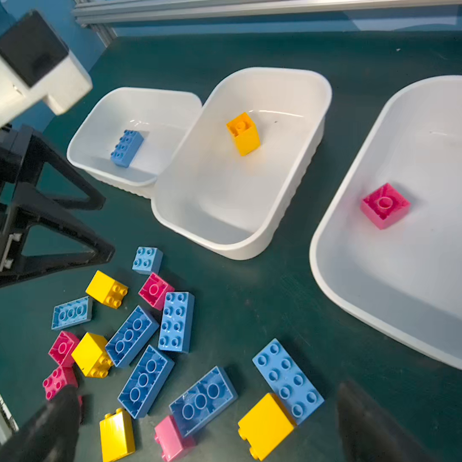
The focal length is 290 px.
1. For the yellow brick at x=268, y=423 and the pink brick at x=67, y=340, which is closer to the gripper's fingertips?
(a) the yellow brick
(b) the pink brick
(a)
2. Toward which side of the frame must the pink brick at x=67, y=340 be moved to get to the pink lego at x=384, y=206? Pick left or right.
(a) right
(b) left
(a)
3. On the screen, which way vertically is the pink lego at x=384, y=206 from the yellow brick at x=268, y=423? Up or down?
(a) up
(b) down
(a)
